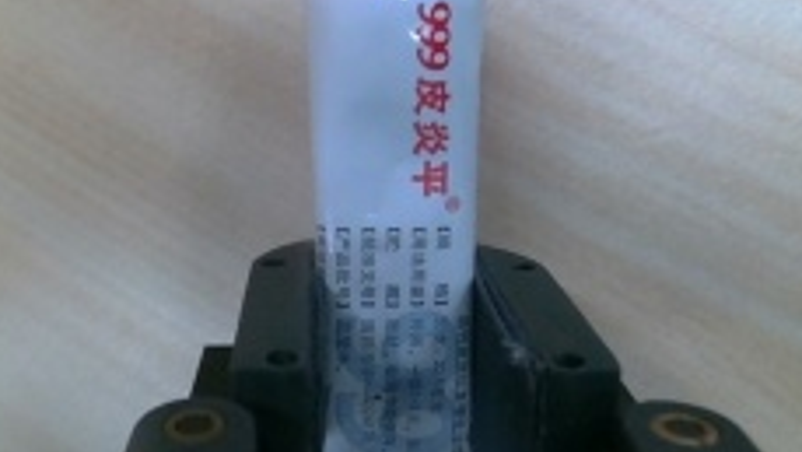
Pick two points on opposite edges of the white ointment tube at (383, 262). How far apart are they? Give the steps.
Actual size ~ 1.9 cm
Opposite edges: (315, 262), (473, 263)
Size in pixels = sqrt((473 - 315)**2 + (263 - 262)**2) = 158 px
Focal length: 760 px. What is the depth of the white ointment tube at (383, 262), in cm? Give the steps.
Distance = focal length * actual size / size in pixels = 760 * 1.9 / 158 = 9.1 cm
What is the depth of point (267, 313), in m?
0.084
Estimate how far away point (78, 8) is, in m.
0.121
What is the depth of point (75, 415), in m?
0.140
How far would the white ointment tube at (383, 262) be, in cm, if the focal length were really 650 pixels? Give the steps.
Distance = focal length * actual size / size in pixels = 650 * 1.9 / 158 = 7.8 cm
